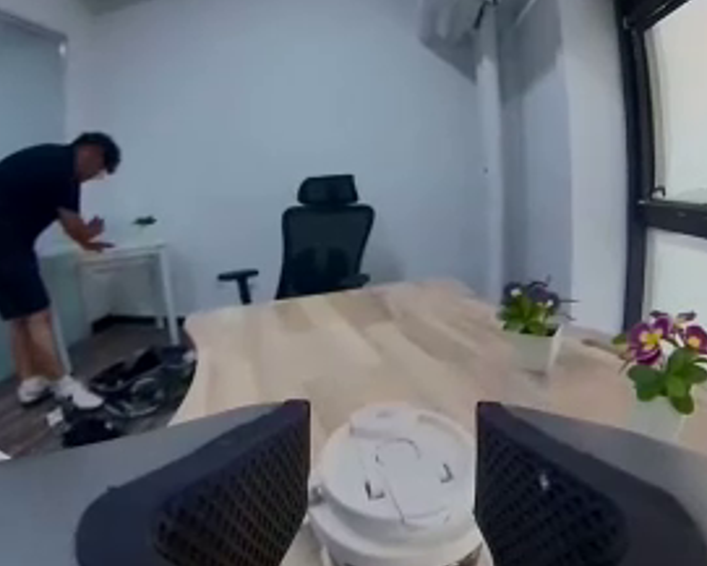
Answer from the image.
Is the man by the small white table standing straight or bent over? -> Bent over
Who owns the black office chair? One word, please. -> Unknown
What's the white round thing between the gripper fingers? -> It's a white lid on a cup.
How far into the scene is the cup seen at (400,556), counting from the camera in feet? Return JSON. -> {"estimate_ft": 0.5}
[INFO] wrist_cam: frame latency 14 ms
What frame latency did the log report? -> 14 ms
